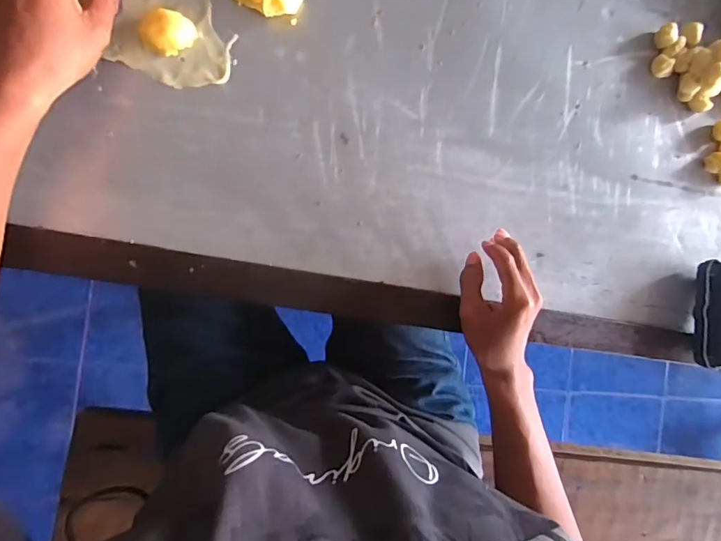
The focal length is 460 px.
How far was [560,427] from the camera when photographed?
121.4 cm

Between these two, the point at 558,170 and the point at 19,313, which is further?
the point at 19,313

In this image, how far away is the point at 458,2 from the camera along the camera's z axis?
0.426 meters

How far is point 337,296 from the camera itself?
43.4cm

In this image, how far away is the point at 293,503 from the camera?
10.37 inches

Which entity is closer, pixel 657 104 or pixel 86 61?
pixel 86 61

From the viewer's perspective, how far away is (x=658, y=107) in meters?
0.447

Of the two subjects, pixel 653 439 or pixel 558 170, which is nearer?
pixel 558 170

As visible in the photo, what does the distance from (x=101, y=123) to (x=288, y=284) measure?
21.1cm

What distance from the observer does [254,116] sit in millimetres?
421

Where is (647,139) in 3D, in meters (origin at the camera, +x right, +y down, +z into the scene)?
(0.306, -0.140, 0.447)

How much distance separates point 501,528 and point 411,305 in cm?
20.8

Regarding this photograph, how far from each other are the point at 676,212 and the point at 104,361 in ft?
3.940

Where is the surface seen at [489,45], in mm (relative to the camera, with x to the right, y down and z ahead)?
(129, -224, 429)

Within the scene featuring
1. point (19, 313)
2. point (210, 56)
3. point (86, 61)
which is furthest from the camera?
point (19, 313)

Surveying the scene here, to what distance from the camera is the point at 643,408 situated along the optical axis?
123.8 centimetres

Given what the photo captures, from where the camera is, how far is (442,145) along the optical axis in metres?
0.435

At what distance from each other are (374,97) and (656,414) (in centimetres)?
129.9

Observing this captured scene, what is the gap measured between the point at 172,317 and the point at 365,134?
307mm

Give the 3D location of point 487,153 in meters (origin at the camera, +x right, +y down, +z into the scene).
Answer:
(0.129, -0.118, 0.439)

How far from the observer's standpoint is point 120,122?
0.417 meters

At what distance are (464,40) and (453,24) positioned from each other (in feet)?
0.060

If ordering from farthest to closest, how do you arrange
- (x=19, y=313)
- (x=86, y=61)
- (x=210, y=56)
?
(x=19, y=313) > (x=210, y=56) > (x=86, y=61)
